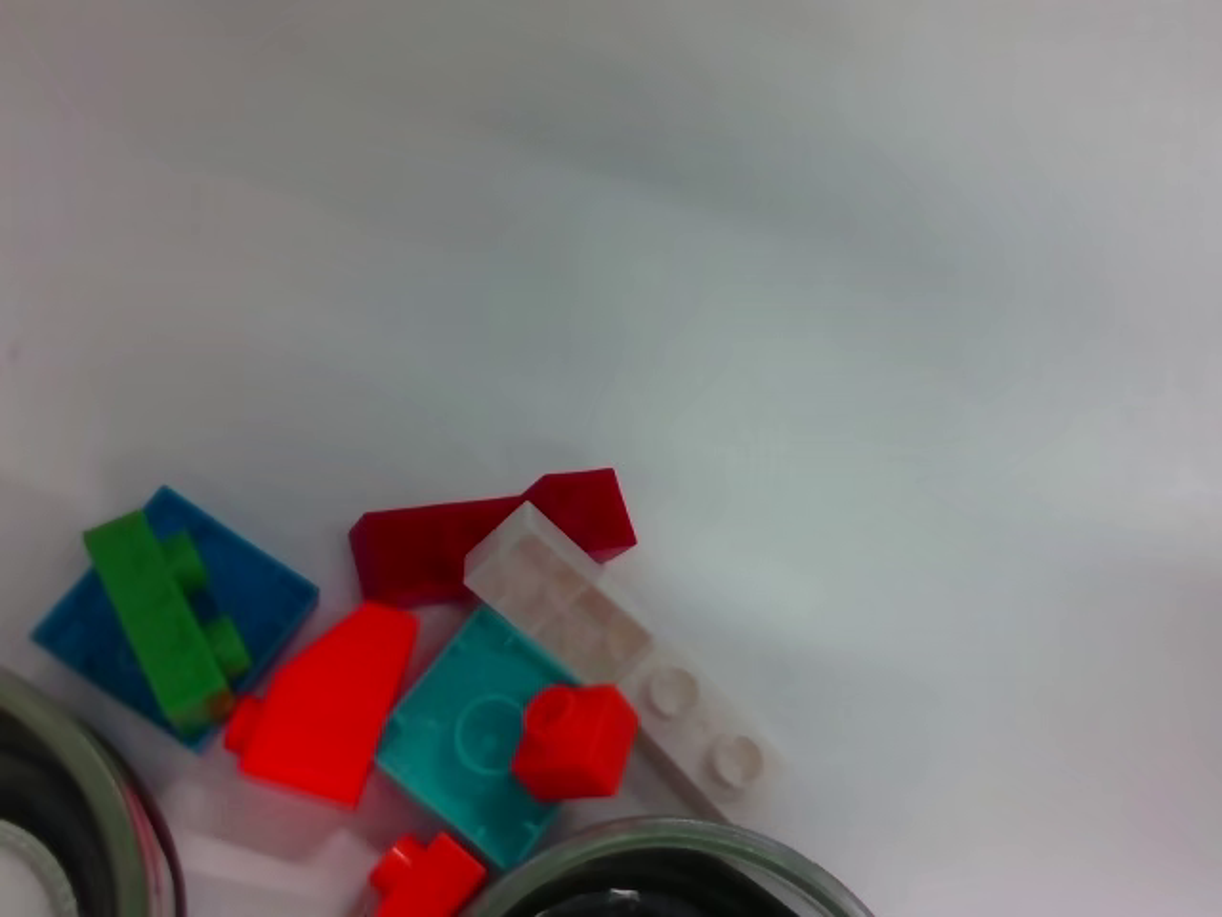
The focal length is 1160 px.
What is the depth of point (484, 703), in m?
0.193
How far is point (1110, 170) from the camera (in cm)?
27.6
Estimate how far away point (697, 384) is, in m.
0.233
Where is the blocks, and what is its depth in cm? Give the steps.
Position in the image: (476, 669)
Opposite edges: (435, 813), (559, 663)
Size in the image = √((559 − 435)² + (813 − 663)²) = 195 px
Physical size ≈ 3.1 cm
Distance from the camera = focal length × physical size / size in the image = 1160 × 3.1 / 195 = 18.4 cm
